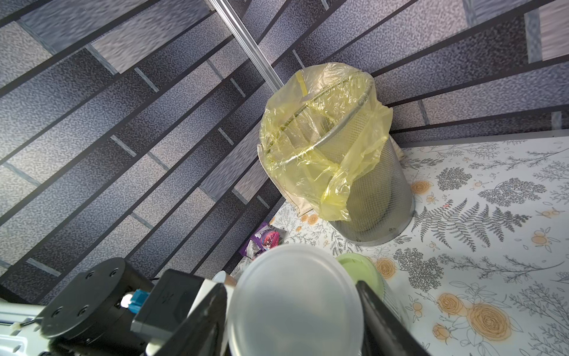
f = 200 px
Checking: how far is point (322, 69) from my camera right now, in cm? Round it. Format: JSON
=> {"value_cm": 43}
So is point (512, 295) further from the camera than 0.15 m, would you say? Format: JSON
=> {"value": true}
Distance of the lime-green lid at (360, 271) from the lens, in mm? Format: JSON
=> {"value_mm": 266}
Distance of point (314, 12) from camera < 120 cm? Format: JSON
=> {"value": true}
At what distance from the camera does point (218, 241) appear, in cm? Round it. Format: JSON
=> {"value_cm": 71}
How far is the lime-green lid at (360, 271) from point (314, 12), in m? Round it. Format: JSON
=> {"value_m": 0.57}
